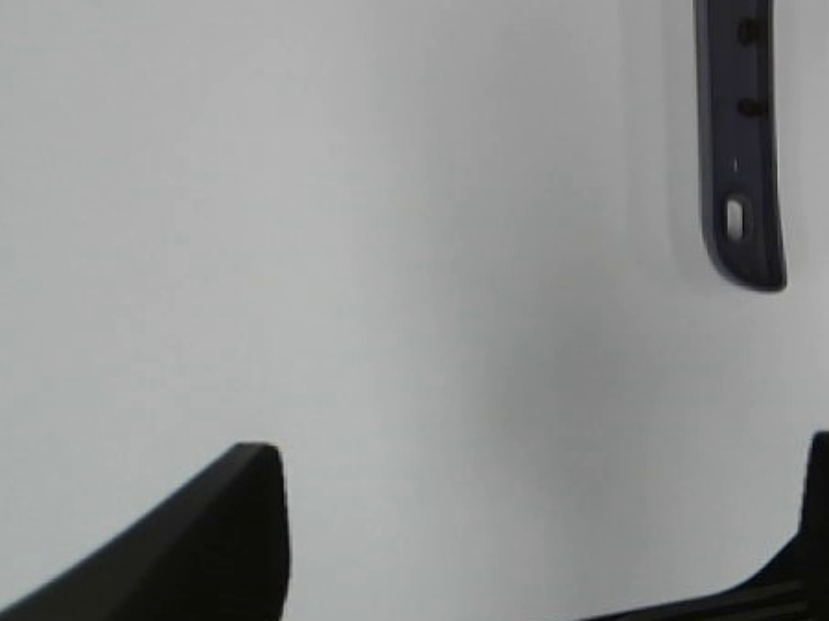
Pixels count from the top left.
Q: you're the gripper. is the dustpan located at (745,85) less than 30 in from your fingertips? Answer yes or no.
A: Yes
